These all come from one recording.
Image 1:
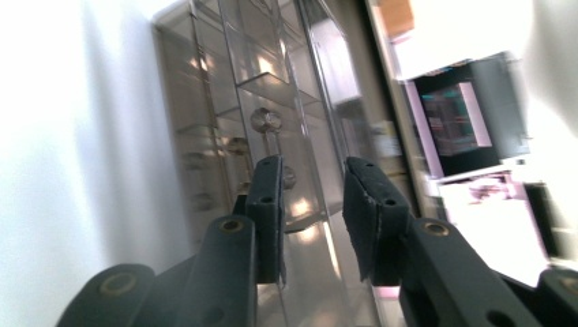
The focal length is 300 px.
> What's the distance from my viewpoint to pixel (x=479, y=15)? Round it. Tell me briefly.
2.9 meters from the camera.
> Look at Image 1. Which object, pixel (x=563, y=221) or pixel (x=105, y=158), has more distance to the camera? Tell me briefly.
It's pixel (x=563, y=221).
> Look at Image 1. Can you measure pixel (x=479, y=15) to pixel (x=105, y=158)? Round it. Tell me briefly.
It comes to 3.6 meters.
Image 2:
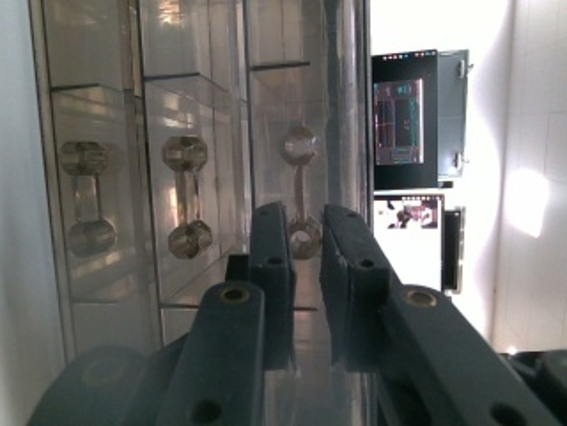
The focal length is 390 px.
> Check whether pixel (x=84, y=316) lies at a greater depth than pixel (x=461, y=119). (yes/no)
no
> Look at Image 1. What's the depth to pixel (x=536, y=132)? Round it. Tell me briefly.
3.0 meters, roughly.
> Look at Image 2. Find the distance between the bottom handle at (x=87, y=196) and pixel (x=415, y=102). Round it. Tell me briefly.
Estimated: 1.8 meters.
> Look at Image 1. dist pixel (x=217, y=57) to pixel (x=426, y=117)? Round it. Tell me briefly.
Roughly 1.7 meters.
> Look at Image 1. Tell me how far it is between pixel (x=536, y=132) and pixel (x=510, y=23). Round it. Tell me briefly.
roughly 1.1 meters
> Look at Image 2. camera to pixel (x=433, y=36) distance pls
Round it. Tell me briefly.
The camera is 3.3 meters from pixel (x=433, y=36).
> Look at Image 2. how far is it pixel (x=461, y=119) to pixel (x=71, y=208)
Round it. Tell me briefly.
About 3.7 meters.
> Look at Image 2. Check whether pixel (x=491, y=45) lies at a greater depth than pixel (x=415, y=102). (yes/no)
yes
